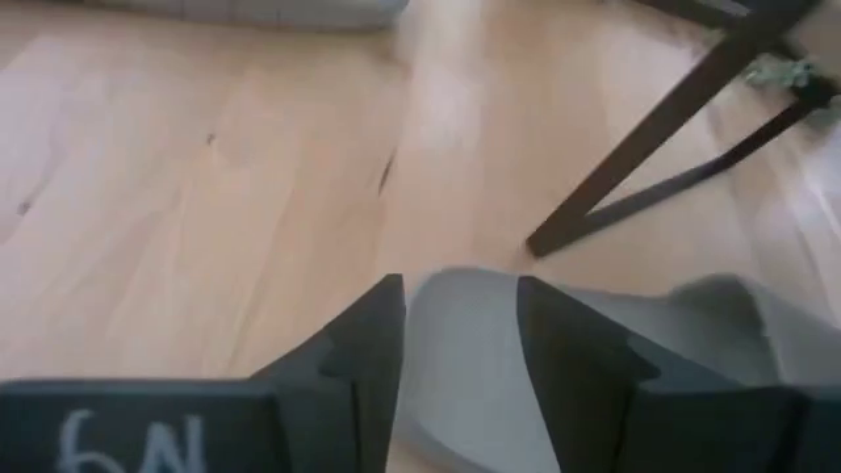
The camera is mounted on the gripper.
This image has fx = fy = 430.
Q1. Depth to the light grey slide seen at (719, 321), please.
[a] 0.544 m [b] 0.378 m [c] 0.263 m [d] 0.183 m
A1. [d] 0.183 m

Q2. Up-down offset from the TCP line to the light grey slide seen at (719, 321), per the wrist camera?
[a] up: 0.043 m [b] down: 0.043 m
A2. [b] down: 0.043 m

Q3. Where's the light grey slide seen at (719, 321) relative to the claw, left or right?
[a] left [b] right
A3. [b] right

